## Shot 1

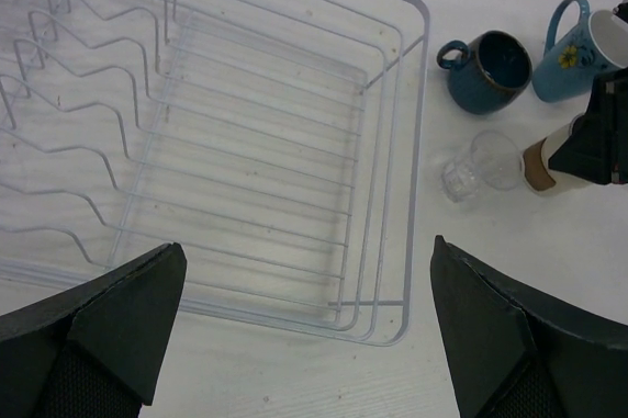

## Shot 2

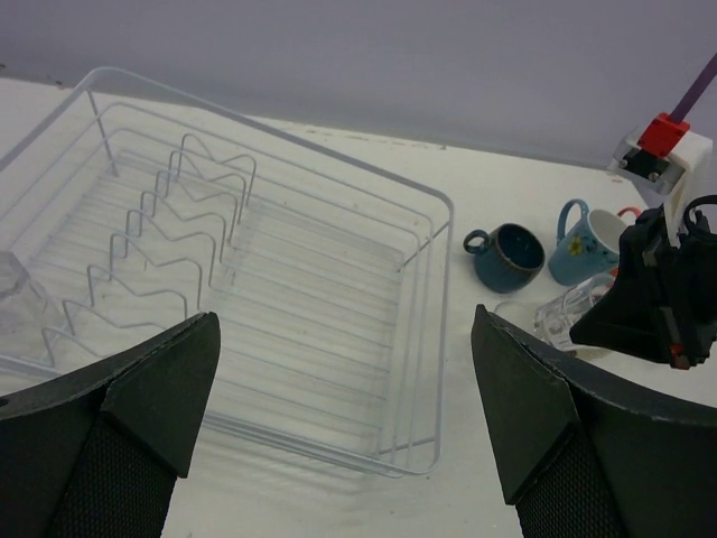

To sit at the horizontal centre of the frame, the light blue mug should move left.
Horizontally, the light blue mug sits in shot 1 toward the right.
